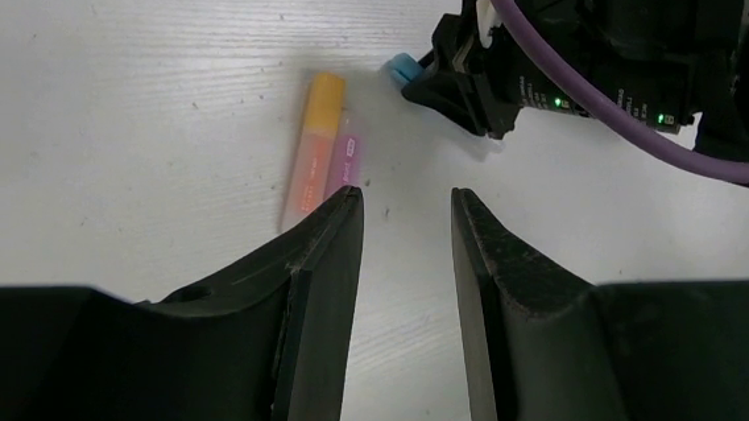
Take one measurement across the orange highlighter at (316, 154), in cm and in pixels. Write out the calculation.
Actual size: about 2.3 cm
Edge pixels: (297, 150), (330, 157)
Apparent size = sqrt((330 - 297)^2 + (157 - 150)^2) = 34 px
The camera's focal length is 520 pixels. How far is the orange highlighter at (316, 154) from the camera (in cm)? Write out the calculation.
Distance from the camera = focal length * actual size / apparent size = 520 * 2.3 / 34 = 35.2 cm
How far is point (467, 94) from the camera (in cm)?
32.5
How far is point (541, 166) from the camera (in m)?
0.476
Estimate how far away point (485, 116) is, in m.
0.341
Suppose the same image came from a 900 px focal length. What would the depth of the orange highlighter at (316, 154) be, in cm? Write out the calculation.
Distance from the camera = focal length * actual size / apparent size = 900 * 2.3 / 34 = 60.9 cm
